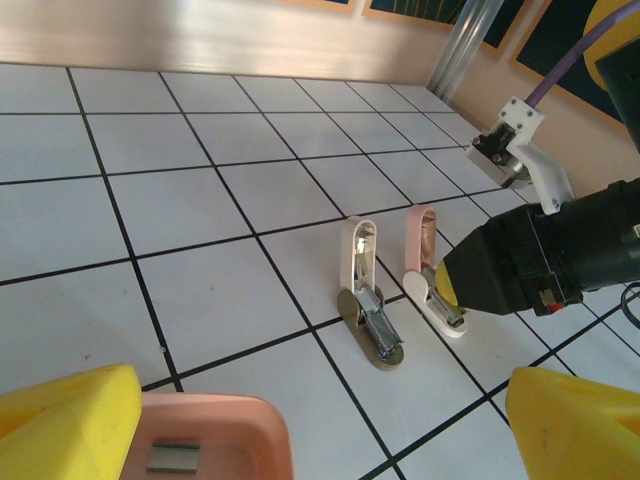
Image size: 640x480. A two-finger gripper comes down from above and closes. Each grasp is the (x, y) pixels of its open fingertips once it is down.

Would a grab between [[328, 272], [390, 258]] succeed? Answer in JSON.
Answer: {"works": true}

